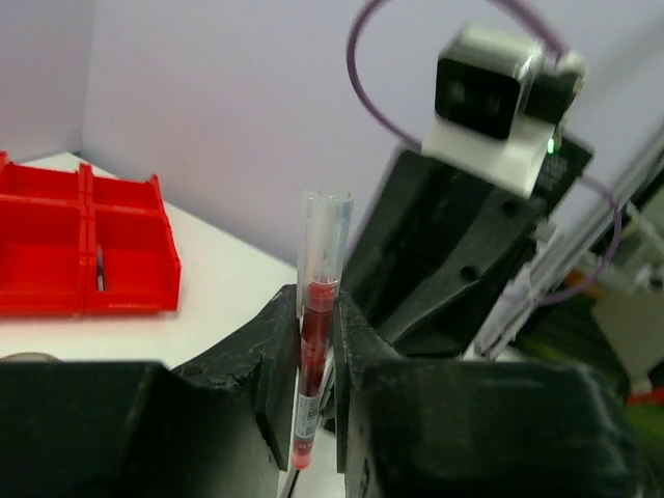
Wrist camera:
The camera is separated from point x=27, y=334 by 19.8 inches.
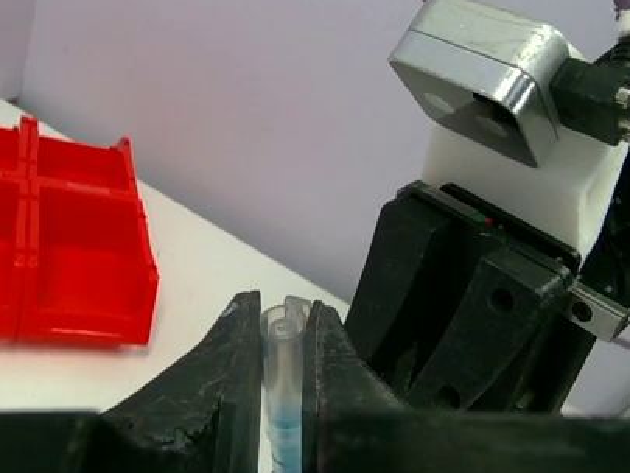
The camera is separated from point x=164, y=198 by 34.1 inches.
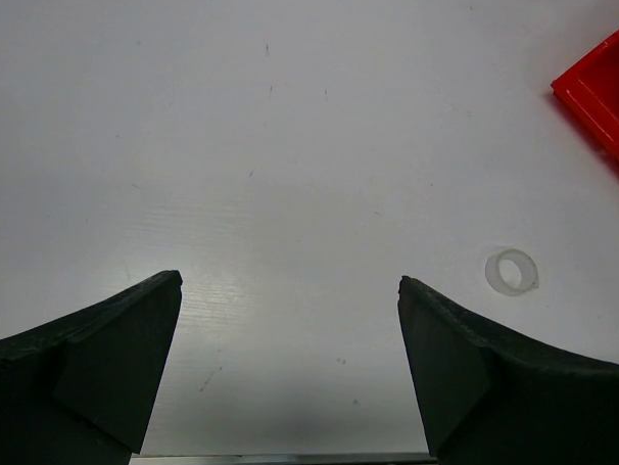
The camera is separated from point x=558, y=333 by 17.5 inches.
